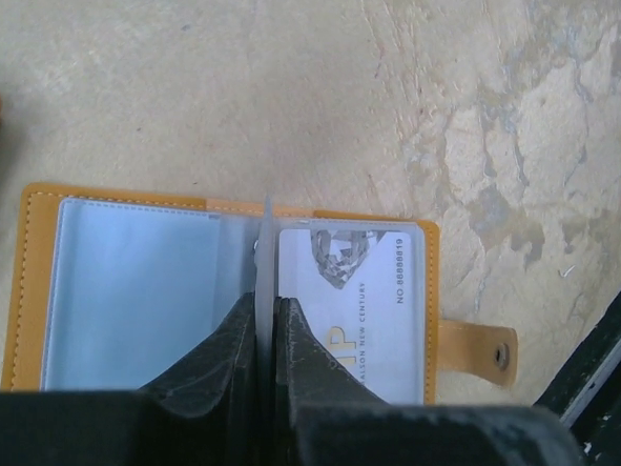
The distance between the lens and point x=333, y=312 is 16.7 cm.
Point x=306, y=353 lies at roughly 9.3 cm from the camera.
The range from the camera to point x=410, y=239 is 17.9 cm.
